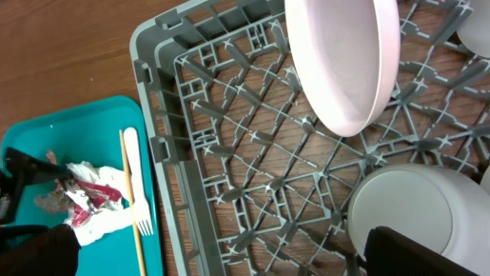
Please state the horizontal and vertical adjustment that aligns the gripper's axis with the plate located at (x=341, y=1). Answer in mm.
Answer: Move 100 millimetres right and 62 millimetres up.
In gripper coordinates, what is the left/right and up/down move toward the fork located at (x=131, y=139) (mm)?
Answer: Shift 134 millimetres left and 133 millimetres down.
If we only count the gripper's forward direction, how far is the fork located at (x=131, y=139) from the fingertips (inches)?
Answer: Estimated 13 inches.
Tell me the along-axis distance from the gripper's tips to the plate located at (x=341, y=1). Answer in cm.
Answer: 21 centimetres.
